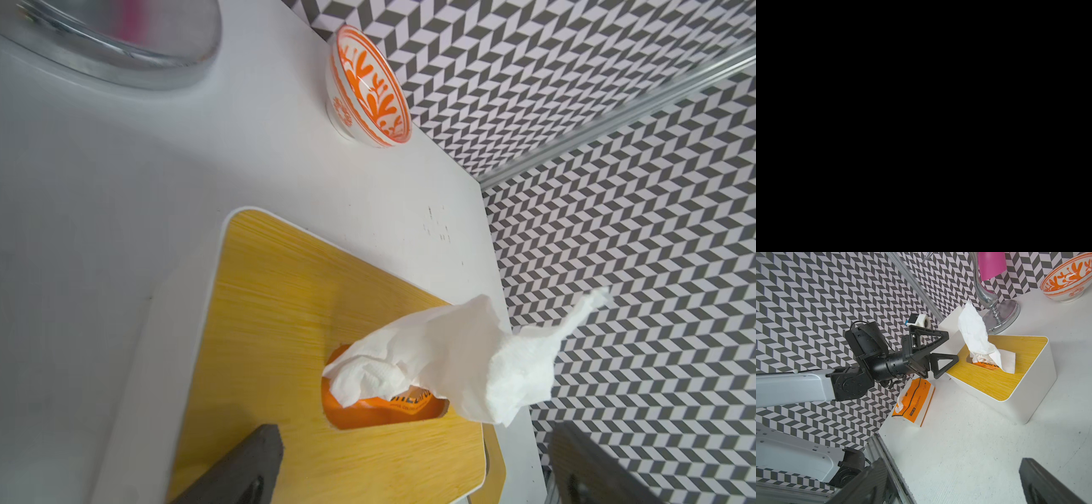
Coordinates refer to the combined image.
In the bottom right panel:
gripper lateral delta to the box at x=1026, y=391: 135 mm right
